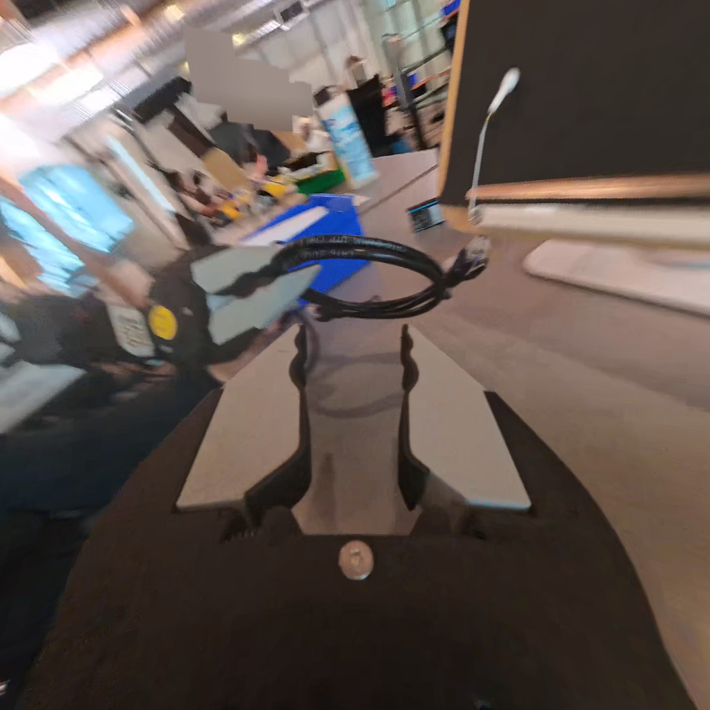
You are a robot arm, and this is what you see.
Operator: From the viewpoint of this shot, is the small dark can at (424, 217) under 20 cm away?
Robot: No
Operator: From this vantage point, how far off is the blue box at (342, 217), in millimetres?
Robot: 433 mm
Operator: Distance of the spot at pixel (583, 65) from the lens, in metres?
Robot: 0.176 m
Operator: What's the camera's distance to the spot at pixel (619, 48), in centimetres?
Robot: 16.2 cm
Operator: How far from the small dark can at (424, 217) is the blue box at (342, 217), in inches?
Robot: 5.5 in
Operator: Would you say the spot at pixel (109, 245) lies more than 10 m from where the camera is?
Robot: No
